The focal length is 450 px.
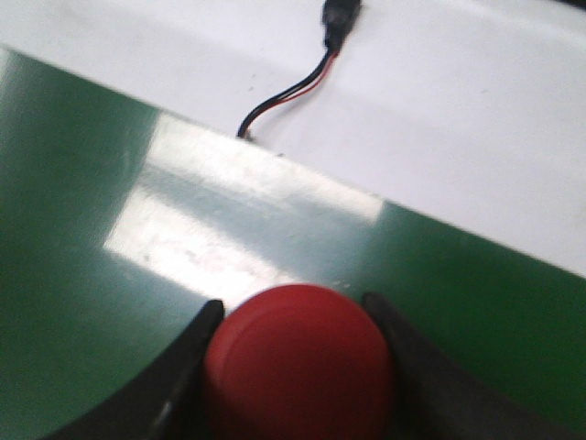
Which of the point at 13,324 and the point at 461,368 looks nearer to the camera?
the point at 461,368

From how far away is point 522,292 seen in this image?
17.3 centimetres

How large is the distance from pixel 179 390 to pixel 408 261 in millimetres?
122

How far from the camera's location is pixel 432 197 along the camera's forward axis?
0.839 ft

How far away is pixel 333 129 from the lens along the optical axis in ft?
0.880

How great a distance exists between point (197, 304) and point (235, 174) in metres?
0.055

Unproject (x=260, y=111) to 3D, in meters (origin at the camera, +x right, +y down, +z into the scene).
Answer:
(-0.017, -0.055, 0.252)

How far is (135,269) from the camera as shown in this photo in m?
0.183

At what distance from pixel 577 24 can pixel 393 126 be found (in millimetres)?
132

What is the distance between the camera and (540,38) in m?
0.276

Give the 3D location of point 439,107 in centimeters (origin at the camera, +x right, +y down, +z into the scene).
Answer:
(8.9, -6.0, 26.9)

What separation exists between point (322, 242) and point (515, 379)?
0.087m

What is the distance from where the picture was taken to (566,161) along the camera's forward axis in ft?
0.845

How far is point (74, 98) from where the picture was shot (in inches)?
7.92

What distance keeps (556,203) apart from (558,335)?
0.107 metres

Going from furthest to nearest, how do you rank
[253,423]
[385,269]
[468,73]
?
[468,73] → [385,269] → [253,423]

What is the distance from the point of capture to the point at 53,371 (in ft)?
0.576

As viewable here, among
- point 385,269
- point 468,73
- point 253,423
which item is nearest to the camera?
point 253,423

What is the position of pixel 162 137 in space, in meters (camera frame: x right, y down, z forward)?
(-0.055, -0.031, 0.194)

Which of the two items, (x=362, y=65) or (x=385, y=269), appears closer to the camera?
(x=385, y=269)

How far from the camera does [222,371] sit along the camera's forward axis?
0.270 ft

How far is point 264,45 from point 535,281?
20.3cm

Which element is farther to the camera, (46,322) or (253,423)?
(46,322)
